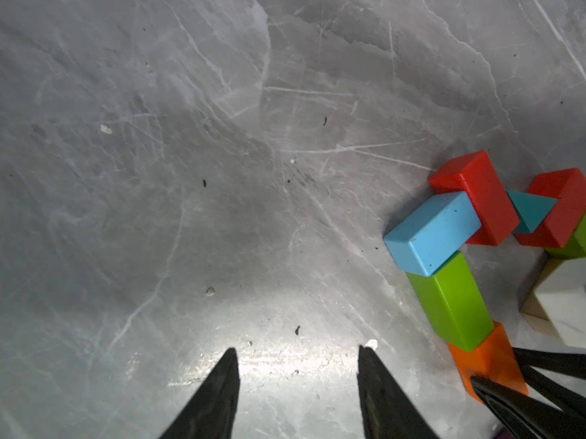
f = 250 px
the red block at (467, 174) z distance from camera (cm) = 16.9
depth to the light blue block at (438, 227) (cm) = 16.3
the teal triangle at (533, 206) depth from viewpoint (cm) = 18.6
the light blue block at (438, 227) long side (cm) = 6.4
